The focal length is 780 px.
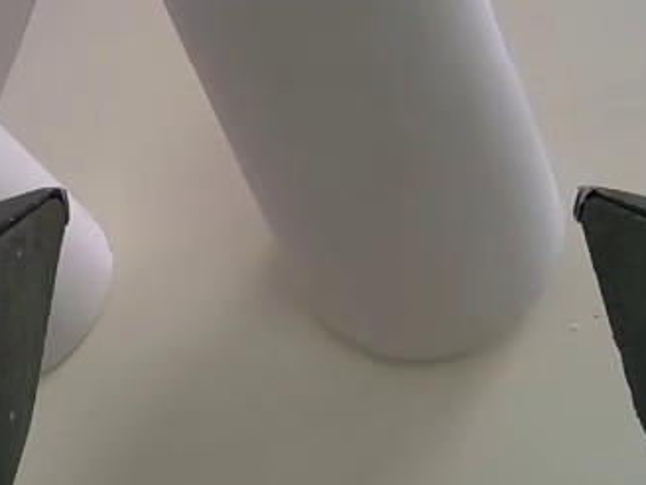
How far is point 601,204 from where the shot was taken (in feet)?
0.356

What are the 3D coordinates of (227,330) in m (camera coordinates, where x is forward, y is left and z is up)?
(0.242, 0.030, -0.027)

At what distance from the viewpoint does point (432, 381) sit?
21.5 cm

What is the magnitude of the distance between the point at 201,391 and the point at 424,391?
66 millimetres

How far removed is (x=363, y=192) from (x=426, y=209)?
15 mm

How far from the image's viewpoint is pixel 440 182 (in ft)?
0.538

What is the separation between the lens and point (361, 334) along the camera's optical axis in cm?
21.5

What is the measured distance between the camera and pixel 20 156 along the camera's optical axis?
22.6 cm

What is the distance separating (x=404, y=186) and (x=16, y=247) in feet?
0.310

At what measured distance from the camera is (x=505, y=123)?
0.557ft

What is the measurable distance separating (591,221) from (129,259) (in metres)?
0.192

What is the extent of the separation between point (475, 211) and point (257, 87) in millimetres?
59

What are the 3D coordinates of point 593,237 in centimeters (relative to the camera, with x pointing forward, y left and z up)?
(11.0, -3.7, 0.1)

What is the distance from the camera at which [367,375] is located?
22.2 centimetres

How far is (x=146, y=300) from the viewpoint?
0.259 meters

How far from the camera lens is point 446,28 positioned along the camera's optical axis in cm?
14.4

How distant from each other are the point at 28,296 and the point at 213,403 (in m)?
0.148

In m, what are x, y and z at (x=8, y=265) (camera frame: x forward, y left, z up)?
(0.079, 0.033, -0.002)
